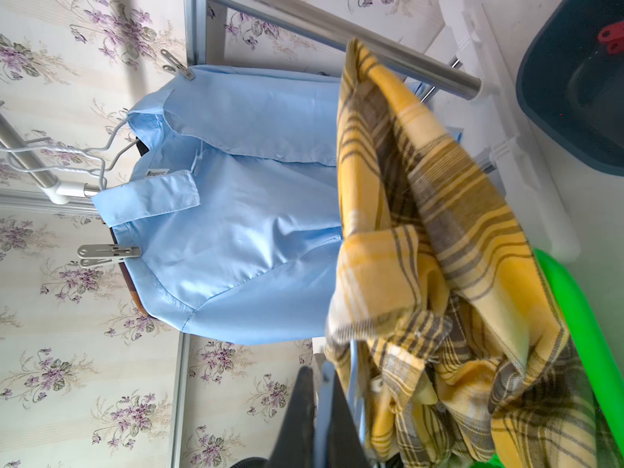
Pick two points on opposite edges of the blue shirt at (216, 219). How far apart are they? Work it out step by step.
Actual size: about 40.2 cm
Opposite edges: (208, 336), (228, 67)
Apparent size = sqrt((228 - 208)^2 + (336 - 67)^2) = 270 px
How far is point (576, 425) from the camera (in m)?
0.190
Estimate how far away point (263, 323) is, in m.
0.336
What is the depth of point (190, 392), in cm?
75.3
